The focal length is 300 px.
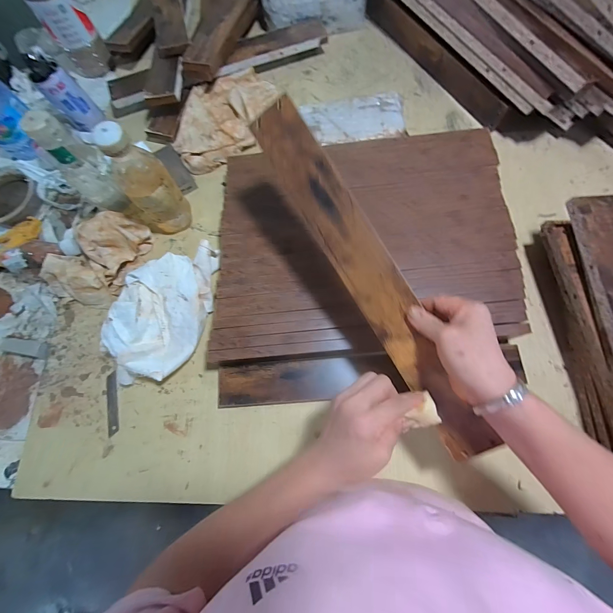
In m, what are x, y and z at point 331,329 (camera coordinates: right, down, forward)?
(0.037, 0.034, 0.448)

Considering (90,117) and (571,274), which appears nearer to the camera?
(571,274)

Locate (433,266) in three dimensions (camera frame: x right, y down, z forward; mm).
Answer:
(194, -60, 463)

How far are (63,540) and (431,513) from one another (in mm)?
1788

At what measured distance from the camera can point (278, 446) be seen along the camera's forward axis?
0.467 meters

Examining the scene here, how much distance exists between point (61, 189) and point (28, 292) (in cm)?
22.7

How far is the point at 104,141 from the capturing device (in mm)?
384

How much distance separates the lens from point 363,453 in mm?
294

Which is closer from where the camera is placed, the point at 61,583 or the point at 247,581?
the point at 247,581

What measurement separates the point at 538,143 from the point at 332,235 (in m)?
0.542

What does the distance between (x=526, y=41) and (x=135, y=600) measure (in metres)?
0.868

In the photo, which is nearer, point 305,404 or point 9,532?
point 305,404

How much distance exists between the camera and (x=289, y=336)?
0.451m

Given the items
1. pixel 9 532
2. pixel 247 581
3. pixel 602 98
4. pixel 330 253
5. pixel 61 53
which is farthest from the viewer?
pixel 9 532

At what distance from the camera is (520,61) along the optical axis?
0.501 meters

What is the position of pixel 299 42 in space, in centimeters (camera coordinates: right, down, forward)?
(-1.6, -56.5, 65.0)

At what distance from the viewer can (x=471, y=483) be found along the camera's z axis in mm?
447

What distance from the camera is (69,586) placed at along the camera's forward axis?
1.384 m

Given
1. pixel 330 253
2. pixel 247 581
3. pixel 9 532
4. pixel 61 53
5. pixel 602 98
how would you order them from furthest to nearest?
pixel 9 532
pixel 61 53
pixel 602 98
pixel 330 253
pixel 247 581

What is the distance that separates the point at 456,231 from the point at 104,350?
23.26 inches

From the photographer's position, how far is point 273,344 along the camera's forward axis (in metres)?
0.449

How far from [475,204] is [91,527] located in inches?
74.88

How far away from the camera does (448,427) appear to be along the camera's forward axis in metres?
0.351
